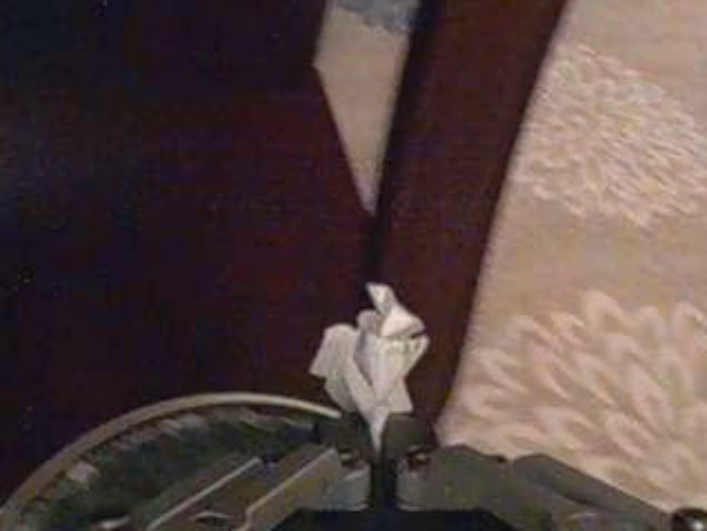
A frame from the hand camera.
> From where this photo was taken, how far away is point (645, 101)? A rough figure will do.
1.09 m.
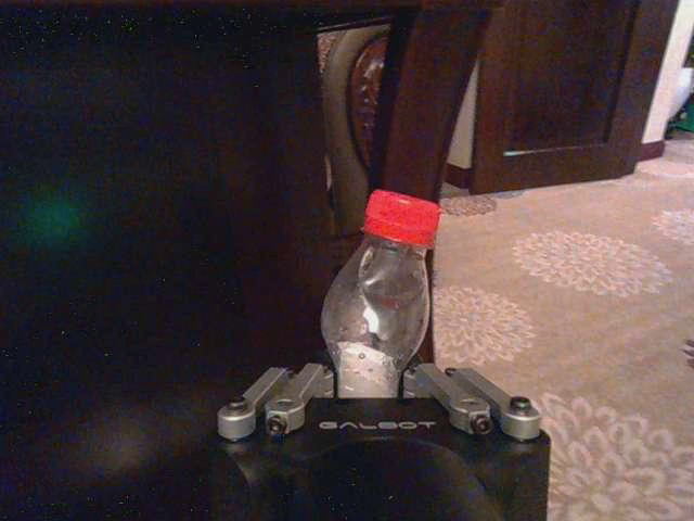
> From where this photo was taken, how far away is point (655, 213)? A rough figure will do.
1.62 m.
